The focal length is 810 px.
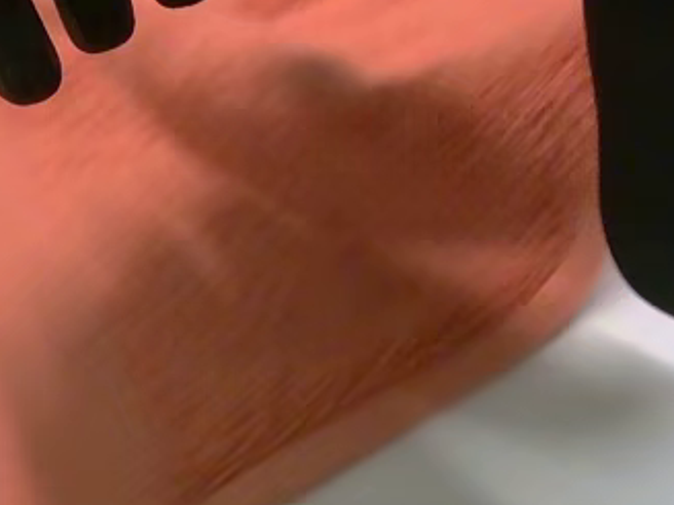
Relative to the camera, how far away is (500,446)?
5.17 inches

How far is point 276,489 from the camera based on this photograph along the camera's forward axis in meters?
0.13

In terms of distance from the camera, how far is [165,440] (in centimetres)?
15.5

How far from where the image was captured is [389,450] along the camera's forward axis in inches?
5.38

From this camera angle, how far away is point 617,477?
0.12 meters

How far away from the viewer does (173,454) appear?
0.498 ft
